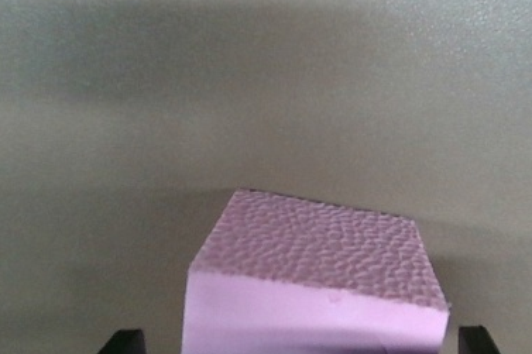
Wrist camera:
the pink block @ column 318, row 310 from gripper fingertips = 5 cm.
